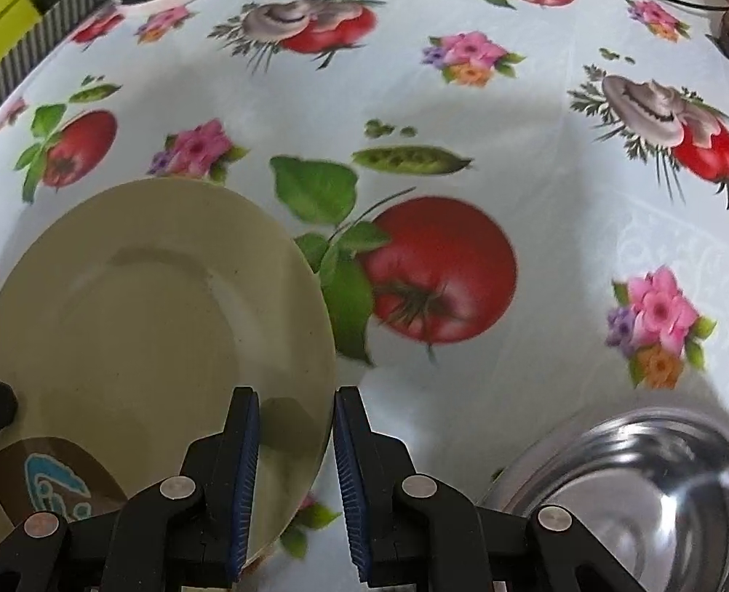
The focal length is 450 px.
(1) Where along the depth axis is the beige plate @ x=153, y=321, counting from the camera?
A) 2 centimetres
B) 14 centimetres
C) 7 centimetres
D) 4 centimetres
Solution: B) 14 centimetres
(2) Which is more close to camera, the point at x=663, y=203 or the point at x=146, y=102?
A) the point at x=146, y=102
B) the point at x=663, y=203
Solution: B) the point at x=663, y=203
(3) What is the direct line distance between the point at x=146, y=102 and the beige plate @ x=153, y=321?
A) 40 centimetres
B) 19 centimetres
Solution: B) 19 centimetres
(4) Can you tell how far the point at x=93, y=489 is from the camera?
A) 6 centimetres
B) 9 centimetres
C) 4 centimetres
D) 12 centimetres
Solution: D) 12 centimetres
